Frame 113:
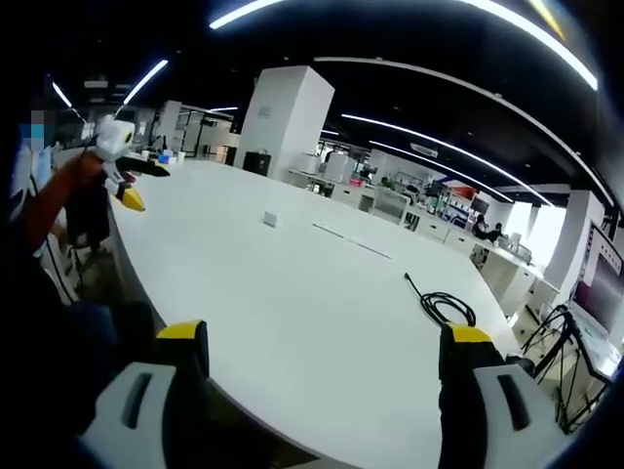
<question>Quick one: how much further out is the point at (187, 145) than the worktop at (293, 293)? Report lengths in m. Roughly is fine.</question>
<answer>4.9 m</answer>
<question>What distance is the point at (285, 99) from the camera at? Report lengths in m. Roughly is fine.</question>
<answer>2.5 m</answer>
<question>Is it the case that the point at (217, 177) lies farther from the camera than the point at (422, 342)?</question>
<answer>Yes</answer>
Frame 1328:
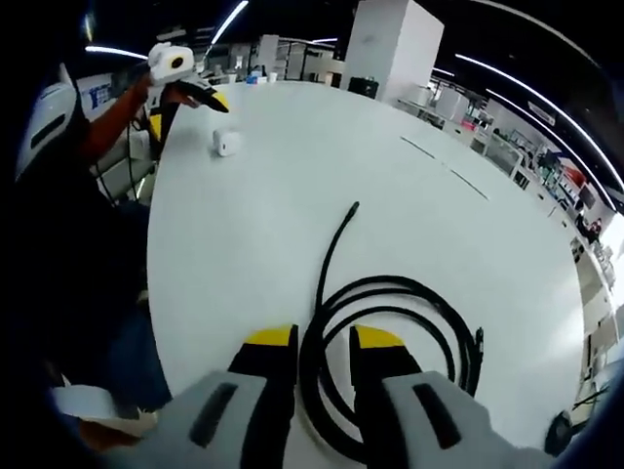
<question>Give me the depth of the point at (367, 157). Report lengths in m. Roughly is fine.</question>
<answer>0.3 m</answer>
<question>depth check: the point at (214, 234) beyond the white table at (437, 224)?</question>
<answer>No</answer>
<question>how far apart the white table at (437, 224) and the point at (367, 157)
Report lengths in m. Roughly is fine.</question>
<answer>0.2 m</answer>
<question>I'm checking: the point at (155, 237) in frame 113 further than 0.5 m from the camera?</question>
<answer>No</answer>
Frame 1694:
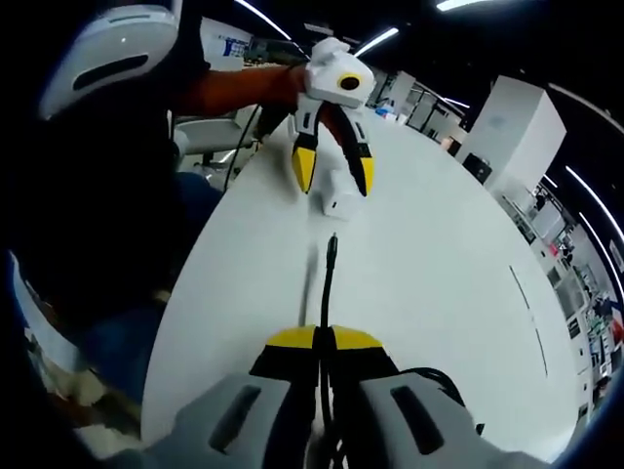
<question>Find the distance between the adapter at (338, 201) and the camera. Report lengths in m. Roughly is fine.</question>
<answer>0.2 m</answer>
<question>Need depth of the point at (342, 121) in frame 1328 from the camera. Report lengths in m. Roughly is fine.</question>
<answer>0.5 m</answer>
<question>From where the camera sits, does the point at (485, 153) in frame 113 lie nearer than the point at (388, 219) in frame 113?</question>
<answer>No</answer>
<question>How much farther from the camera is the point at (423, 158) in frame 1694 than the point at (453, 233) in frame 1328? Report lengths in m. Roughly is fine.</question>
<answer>0.4 m</answer>
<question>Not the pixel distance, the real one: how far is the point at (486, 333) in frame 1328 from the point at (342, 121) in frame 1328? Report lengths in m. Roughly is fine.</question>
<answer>0.6 m</answer>
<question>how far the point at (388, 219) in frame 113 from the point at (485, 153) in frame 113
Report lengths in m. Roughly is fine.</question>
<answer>3.8 m</answer>
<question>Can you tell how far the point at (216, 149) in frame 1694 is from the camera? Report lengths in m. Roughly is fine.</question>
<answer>0.9 m</answer>
